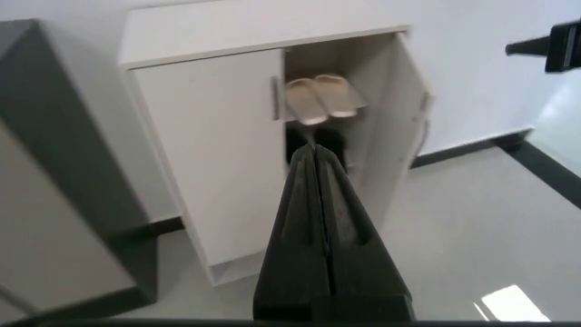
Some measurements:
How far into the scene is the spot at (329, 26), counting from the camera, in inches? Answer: 20.1 in
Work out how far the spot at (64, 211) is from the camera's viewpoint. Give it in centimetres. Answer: 55.6 cm
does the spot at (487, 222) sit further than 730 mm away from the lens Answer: yes
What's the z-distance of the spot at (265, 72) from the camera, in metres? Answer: 0.498 m
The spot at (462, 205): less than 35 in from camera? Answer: no
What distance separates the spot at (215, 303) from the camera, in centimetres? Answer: 87.5 cm
